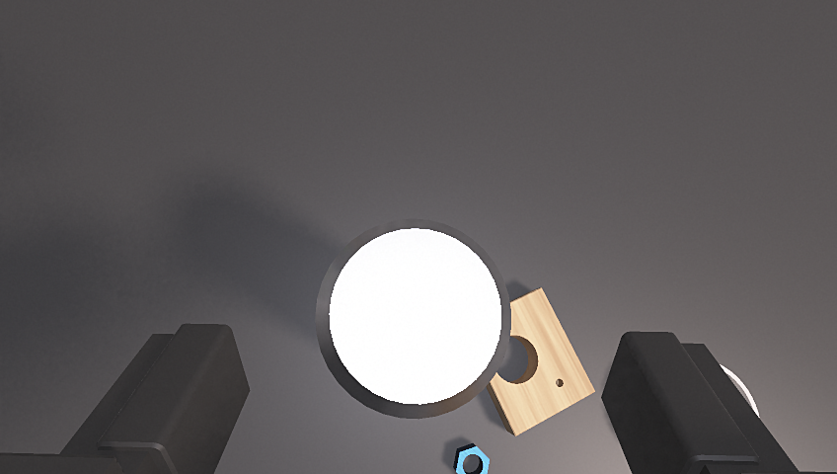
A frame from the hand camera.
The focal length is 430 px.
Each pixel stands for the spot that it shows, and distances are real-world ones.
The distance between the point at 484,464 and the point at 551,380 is 5.5cm.
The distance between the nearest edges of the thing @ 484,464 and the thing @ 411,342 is 4.4cm.
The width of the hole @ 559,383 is 0.4cm.
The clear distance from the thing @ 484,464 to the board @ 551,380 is 1.7cm.
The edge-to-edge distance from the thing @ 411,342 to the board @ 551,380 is 1.1cm.
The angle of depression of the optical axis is 74 degrees.
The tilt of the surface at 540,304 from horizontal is 0 degrees.
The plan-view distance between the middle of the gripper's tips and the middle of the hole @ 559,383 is 9.0cm.
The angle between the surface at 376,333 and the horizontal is 0 degrees.
